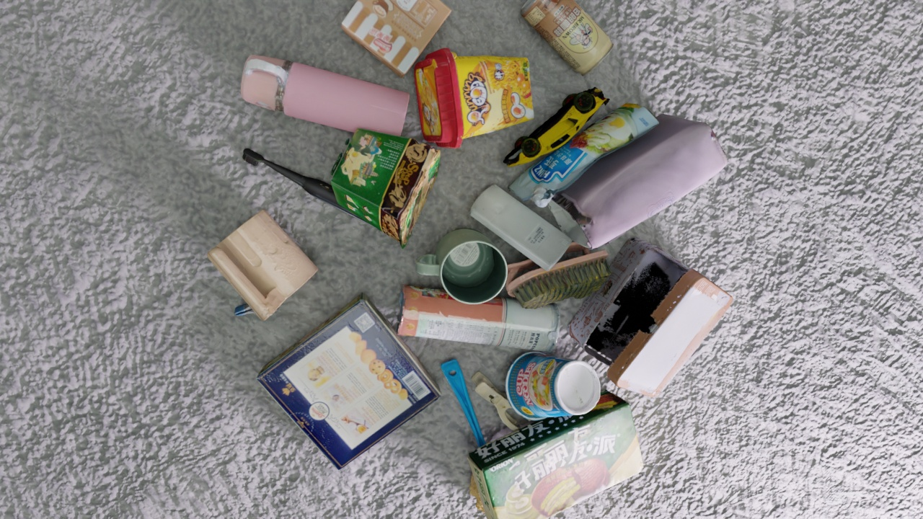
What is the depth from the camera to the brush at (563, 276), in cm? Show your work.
Opposite edges: (505, 288), (608, 254)
True size across the view ≈ 14.6 cm
Apparent size = sqrt((608 - 505)^2 + (288 - 254)^2) = 108 px
Focal length ≈ 660 px
Depth = focal length * true size / apparent size = 660 * 14.6 / 108 = 89.2 cm
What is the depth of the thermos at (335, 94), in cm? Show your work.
Opposite edges: (242, 75), (405, 119)
True size across the view ≈ 20.6 cm
Apparent size = sqrt((405 - 242)^2 + (119 - 75)^2) = 169 px
Depth = focal length * true size / apparent size = 660 * 20.6 / 169 = 80.4 cm
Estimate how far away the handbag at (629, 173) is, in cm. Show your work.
Opposite edges: (567, 234), (712, 130)
True size across the view ≈ 22.9 cm
Apparent size = sqrt((712 - 567)^2 + (234 - 130)^2) = 178 px
Depth = focal length * true size / apparent size = 660 * 22.9 / 178 = 84.9 cm
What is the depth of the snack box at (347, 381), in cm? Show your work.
Opposite edges: (296, 423), (403, 342)
True size across the view ≈ 18.6 cm
Apparent size = sqrt((403 - 296)^2 + (423 - 342)^2) = 134 px
Depth = focal length * true size / apparent size = 660 * 18.6 / 134 = 91.6 cm
